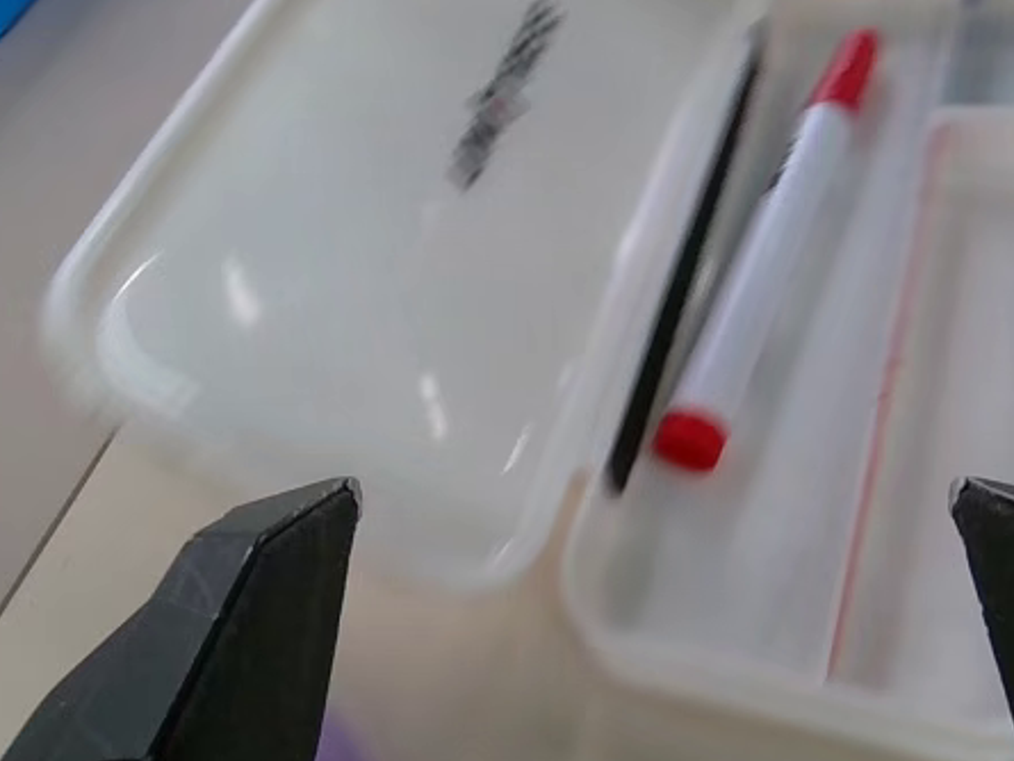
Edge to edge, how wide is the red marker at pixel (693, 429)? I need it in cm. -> approx. 1.3 centimeters
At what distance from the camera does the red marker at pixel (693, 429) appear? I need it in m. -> approx. 0.177 meters
